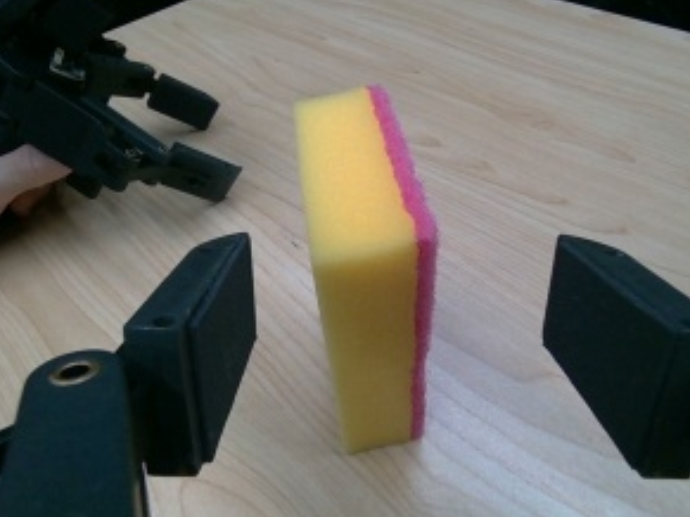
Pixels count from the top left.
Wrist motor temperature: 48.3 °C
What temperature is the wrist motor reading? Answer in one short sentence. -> The wrist motor is reading 48.3 °C.
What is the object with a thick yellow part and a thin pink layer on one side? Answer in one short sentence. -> It is a cleaning sponge.
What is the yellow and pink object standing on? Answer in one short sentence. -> It is standing on a surface with a light wood grain.
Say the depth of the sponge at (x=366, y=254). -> The depth is 11cm.
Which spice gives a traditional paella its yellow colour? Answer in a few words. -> Saffron
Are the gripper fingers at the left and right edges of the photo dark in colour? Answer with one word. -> Yes
